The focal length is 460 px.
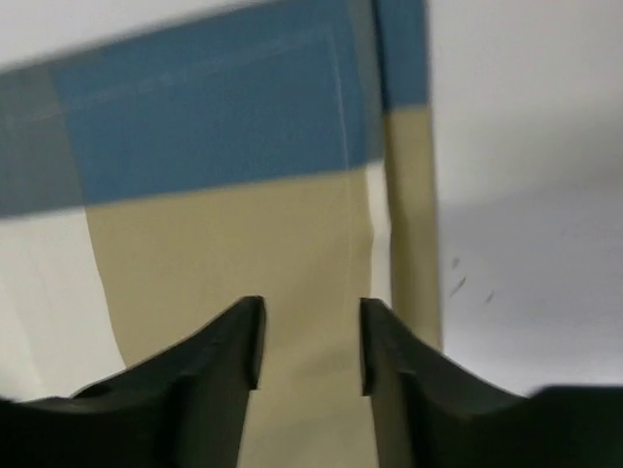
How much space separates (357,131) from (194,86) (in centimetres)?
8.9

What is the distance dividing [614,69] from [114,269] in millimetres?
269

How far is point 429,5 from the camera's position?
18.8cm

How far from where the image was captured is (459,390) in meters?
0.075

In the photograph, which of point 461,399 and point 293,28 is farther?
point 293,28

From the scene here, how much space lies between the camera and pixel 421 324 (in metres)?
0.214

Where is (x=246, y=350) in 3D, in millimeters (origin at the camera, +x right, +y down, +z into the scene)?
(-17, 31, 123)

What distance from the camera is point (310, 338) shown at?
0.233 m

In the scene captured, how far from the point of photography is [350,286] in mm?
219

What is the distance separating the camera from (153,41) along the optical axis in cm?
23.9

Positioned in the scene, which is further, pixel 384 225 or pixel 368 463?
pixel 368 463

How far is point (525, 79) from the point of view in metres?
0.180

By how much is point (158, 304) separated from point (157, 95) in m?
0.117

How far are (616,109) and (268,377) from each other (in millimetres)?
202

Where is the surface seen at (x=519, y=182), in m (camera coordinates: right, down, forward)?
(0.086, -0.021, 0.188)

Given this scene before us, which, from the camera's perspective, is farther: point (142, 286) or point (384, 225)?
point (142, 286)

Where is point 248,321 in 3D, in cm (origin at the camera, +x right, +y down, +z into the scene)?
(-1.7, 2.4, 12.5)

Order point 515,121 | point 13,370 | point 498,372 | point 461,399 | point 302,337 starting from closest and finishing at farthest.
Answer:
1. point 461,399
2. point 515,121
3. point 498,372
4. point 302,337
5. point 13,370

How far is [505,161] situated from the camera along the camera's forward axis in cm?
18.8

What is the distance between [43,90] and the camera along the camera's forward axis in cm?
27.3

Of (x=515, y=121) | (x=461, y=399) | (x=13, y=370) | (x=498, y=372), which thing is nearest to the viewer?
(x=461, y=399)

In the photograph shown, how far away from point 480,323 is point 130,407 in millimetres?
175

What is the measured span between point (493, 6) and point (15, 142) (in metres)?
0.278
